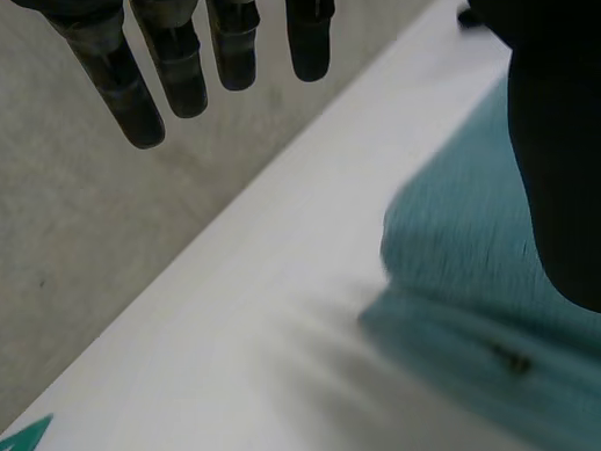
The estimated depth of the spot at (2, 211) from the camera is 0.569 metres.
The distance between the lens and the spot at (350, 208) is 0.414 metres.
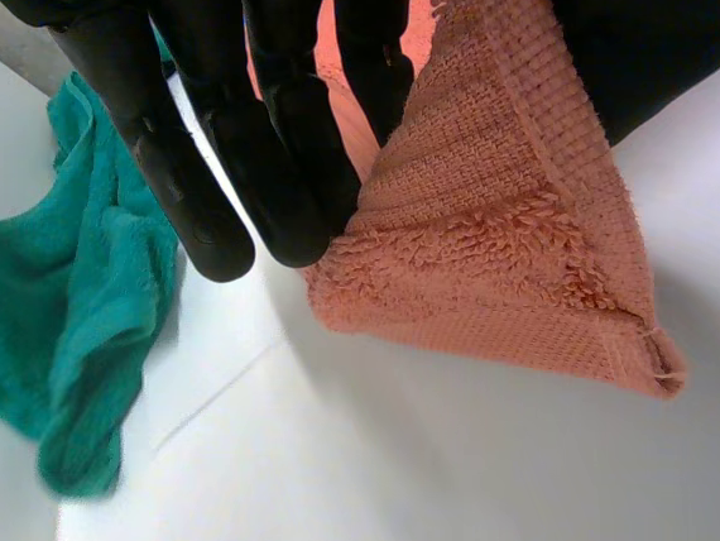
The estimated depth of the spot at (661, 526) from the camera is 0.100 metres.
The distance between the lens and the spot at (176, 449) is 0.193 metres.
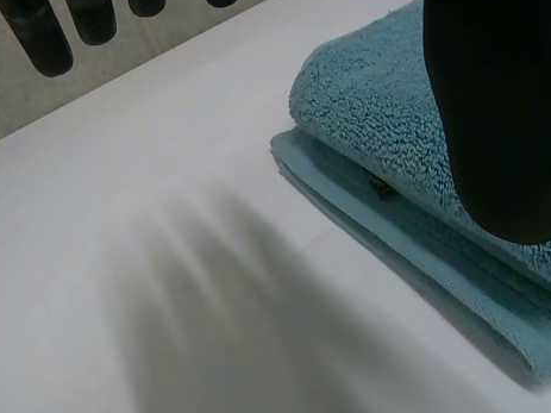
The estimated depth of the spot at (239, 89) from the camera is 0.439 metres.
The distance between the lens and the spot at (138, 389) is 0.197 metres.
